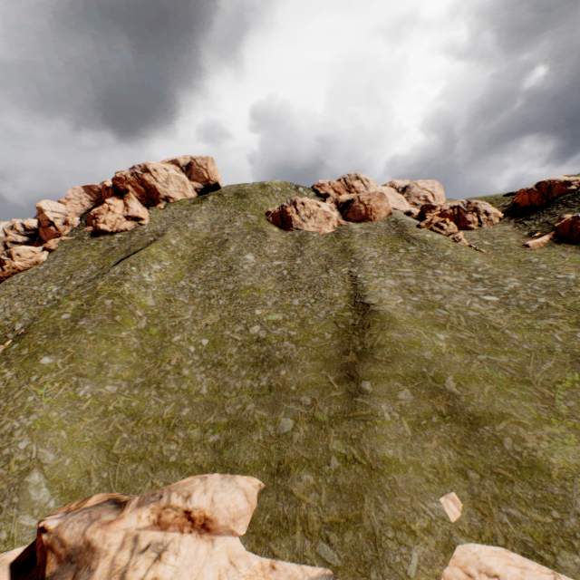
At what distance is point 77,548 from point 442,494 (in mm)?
18284

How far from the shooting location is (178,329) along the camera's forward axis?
34.1m

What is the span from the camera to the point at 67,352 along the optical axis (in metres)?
28.9

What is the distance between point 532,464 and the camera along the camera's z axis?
15188 mm

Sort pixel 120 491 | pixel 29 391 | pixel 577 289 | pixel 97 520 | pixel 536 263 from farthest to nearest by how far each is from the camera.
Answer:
pixel 536 263
pixel 577 289
pixel 29 391
pixel 120 491
pixel 97 520

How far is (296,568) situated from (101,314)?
3239 centimetres

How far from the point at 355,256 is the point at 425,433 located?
27.5 meters

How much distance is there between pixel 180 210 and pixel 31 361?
159 feet

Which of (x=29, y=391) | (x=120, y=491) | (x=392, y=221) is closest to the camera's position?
(x=120, y=491)

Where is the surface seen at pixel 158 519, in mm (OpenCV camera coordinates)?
(-6888, 12000, 15148)

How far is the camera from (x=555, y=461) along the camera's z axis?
49.5 ft

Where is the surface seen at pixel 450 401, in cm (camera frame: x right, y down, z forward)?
(1083, 748, 1953)

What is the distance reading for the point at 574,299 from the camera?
2681 cm

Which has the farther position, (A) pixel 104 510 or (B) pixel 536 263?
(B) pixel 536 263

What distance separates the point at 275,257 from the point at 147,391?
2776cm

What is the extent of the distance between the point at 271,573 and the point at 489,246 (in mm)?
44421

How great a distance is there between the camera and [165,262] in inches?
1836

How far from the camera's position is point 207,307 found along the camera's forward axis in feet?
123

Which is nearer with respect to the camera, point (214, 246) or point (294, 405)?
point (294, 405)

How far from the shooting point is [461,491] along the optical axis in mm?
15047

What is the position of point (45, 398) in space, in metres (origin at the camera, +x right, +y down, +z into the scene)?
(-20.23, 8.97, 24.02)

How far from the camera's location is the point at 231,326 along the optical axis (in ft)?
110

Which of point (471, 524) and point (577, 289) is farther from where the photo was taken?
point (577, 289)
